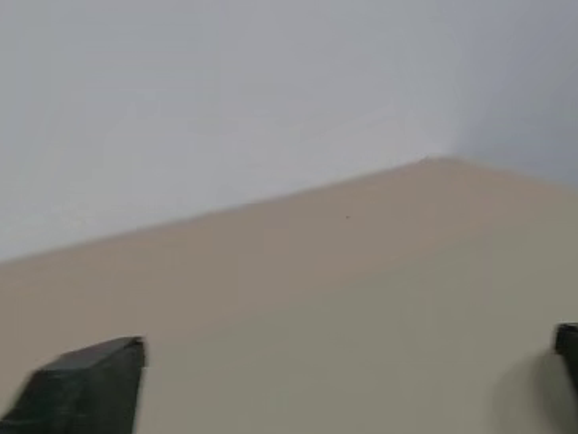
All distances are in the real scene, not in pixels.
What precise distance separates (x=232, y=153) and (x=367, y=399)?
35.2 centimetres

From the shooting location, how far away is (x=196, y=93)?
1.937ft

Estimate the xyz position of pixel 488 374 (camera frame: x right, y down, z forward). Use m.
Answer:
(0.116, 0.091, 0.354)

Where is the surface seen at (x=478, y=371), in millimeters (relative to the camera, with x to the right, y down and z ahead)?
(111, 90, 358)

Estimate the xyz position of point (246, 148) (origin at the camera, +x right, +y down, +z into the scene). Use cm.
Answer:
(-4.2, -6.7, 64.2)

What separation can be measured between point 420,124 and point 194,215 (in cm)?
30.6

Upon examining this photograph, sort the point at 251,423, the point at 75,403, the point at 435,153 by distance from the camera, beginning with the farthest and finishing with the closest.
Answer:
the point at 435,153
the point at 251,423
the point at 75,403

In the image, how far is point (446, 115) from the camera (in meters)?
0.783

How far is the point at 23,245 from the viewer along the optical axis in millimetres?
541

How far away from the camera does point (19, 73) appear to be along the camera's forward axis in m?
0.499

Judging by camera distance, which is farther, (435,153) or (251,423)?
(435,153)

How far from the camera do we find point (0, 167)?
51.3 cm

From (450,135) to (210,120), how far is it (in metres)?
0.334

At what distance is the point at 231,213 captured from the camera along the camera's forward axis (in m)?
0.617

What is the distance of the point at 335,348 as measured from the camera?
0.387 metres

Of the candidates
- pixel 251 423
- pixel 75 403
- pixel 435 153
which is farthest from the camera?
pixel 435 153

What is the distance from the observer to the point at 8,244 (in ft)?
1.751

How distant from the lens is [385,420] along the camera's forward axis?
0.319m

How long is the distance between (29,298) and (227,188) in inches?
9.64

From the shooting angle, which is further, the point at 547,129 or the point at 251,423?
the point at 547,129

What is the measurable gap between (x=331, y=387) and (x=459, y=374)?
76 mm

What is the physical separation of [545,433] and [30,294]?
36.0cm
